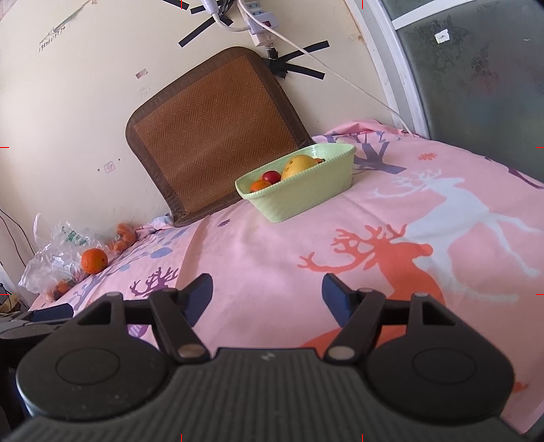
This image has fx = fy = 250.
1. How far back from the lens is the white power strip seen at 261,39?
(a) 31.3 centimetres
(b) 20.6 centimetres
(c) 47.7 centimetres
(c)
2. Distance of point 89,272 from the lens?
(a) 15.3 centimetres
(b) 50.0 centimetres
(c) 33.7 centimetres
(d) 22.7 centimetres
(b)
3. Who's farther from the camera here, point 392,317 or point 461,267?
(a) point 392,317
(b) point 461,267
(b)
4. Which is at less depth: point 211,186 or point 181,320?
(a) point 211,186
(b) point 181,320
(b)
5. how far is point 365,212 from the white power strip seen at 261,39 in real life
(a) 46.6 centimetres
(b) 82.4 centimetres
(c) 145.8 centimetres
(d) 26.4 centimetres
(a)
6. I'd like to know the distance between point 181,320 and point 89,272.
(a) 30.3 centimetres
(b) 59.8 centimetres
(b)
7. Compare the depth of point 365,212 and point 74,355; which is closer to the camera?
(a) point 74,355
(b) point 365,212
(a)
